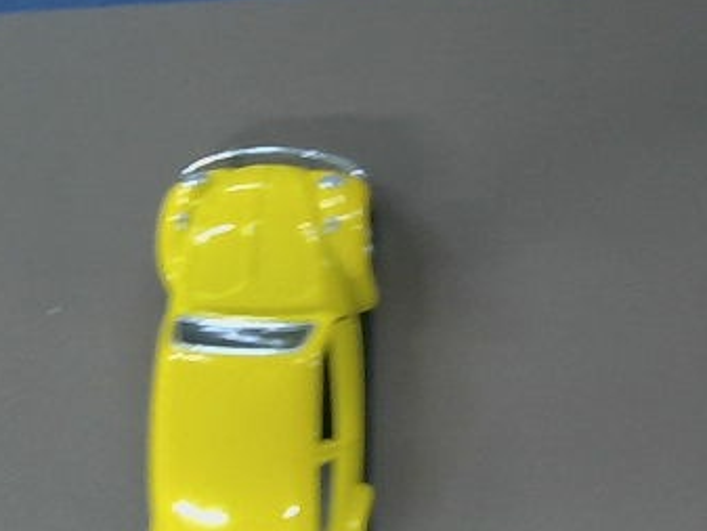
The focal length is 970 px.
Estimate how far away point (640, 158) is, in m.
0.223
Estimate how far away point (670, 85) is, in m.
0.223
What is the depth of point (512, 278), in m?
0.225
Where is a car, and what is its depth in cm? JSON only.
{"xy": [261, 494], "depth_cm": 19.3}
